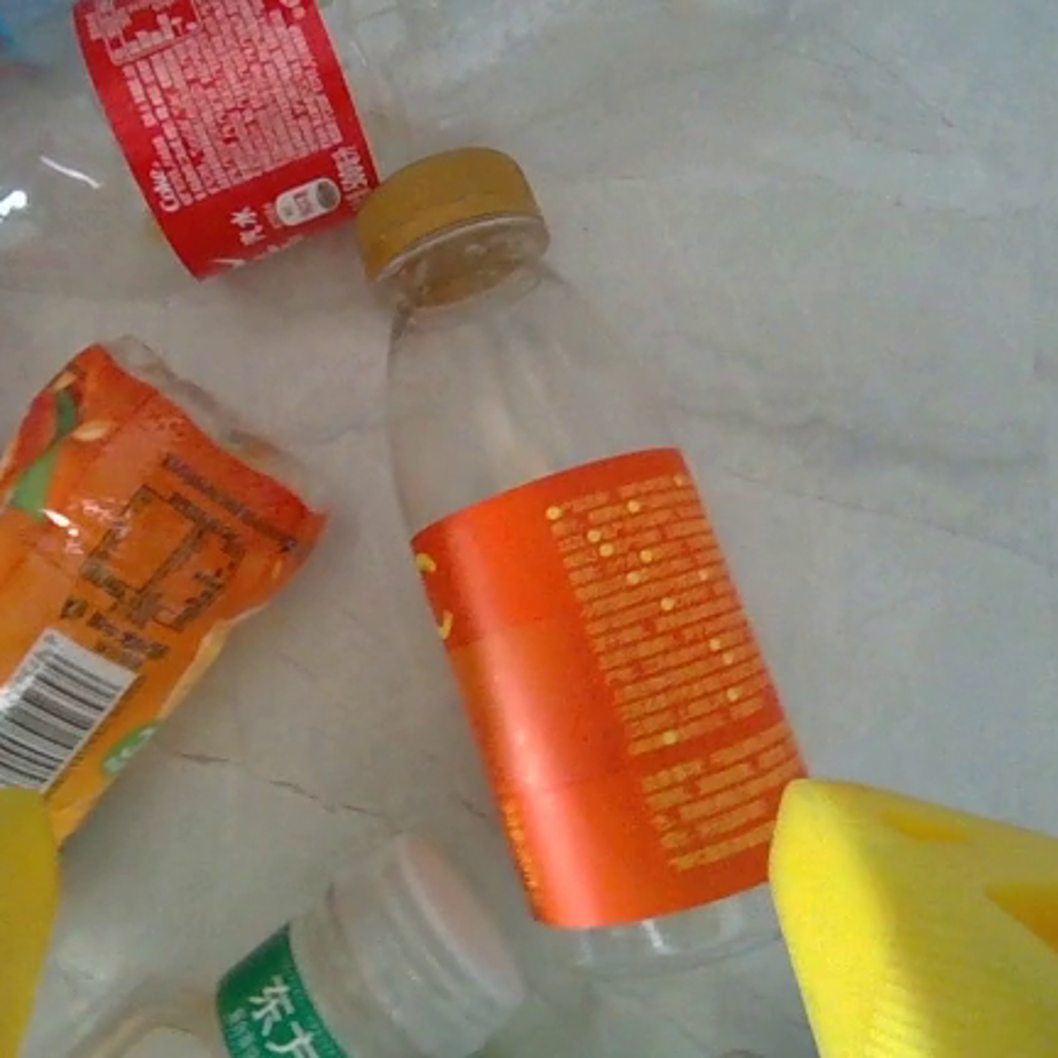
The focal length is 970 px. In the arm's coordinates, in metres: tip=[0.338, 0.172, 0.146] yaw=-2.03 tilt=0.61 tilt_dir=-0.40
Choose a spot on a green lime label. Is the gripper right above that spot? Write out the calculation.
Green lime label: at (268, 1015)
Spot straight below the gripper: (434, 710)
Gap right in the image ≈ -0.031 m
Gap up in the image ≈ -0.051 m
Image right, in the arm's axes = (cos(yaw), sin(yaw)) = (cos(-2.03), sin(-2.03)) = (-0.443, -0.896)
Image up, in the arm's axes = (-sin(yaw), cos(yaw)) = (0.896, -0.443)
Move = gap right × image right + gap up × image up = -0.031 × (-0.443, -0.896) + (-0.051) × (0.896, -0.443) = (-0.032, 0.050) m
New position = tip + move = (0.338, 0.172) + (-0.032, 0.050) = (0.306, 0.222) m
Length of the move = √((-0.032)² + 0.050²) = 0.059 m
Lined up (within 0.02 m)? 0.059 ≥ 0.02, so no
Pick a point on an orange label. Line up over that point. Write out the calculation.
Orange label: at (615, 684)
Spot straight below the gripper: (434, 710)
Gap right in the image ≈ 0.032 m
Gap up in the image ≈ 0.010 m
Image right, in the arm's axes = (cos(yaw), sin(yaw)) = (cos(-2.03), sin(-2.03)) = (-0.443, -0.896)
Image up, in the arm's axes = (-sin(yaw), cos(yaw)) = (0.896, -0.443)
Move = gap right × image right + gap up × image up = 0.032 × (-0.443, -0.896) + 0.010 × (0.896, -0.443) = (-0.005, -0.033) m
New position = tip + move = (0.338, 0.172) + (-0.005, -0.033) = (0.333, 0.139) m
Length of the move = √((-0.005)² + (-0.033)²) = 0.033 m
Lined up before moving (within 0.02 m)? 0.033 ≥ 0.02, so no
